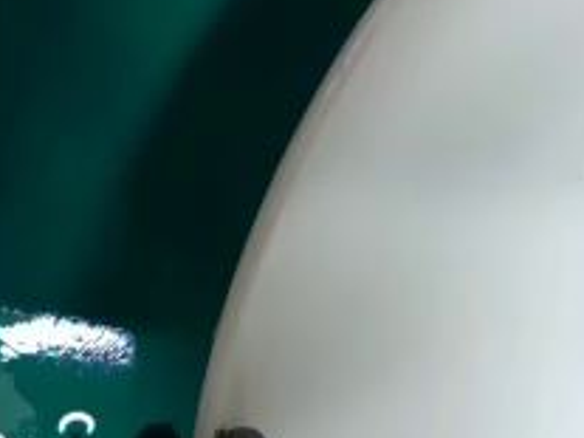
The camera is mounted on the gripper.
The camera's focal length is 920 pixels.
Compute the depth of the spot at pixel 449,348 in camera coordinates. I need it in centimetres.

about 11.1 centimetres

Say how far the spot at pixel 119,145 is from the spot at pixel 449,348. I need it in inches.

about 1.8 inches

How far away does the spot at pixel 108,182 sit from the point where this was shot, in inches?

about 4.0 inches

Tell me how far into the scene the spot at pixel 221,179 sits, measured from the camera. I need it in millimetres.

about 104 millimetres

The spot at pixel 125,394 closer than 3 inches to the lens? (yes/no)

no

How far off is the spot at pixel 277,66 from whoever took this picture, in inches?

about 3.9 inches

